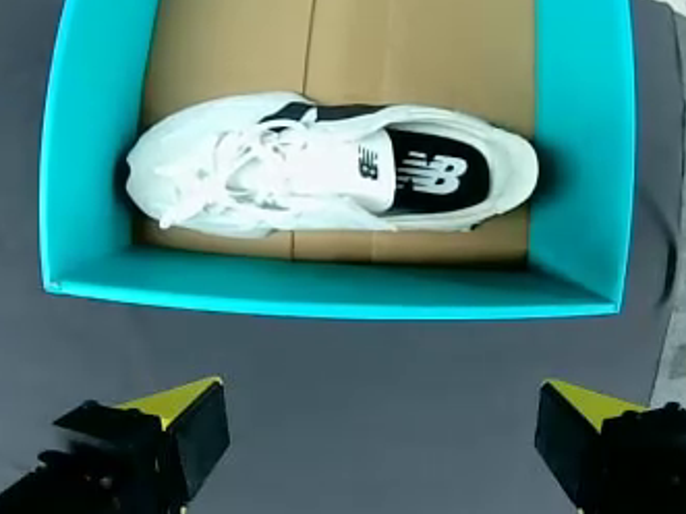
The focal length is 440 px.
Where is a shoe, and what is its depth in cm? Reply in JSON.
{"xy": [249, 164], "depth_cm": 26.5}
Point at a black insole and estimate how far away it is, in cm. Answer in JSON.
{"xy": [442, 173], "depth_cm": 31.8}
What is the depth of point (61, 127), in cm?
20.4
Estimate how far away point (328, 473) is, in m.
0.385
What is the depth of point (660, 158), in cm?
41.2
